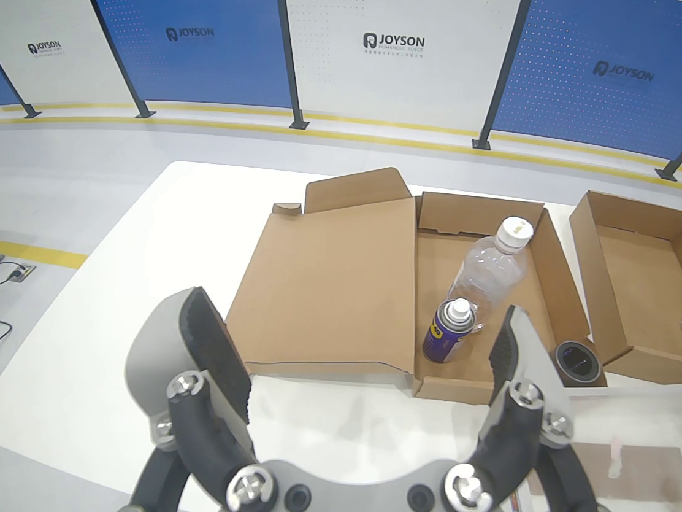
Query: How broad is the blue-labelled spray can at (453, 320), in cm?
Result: about 3.9 centimetres
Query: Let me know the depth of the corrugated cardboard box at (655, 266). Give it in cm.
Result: about 49.5 centimetres
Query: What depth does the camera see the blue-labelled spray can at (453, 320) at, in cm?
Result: about 31.8 centimetres
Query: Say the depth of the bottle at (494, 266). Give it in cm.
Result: about 31.4 centimetres
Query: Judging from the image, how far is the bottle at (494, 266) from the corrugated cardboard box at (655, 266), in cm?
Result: about 42.7 centimetres
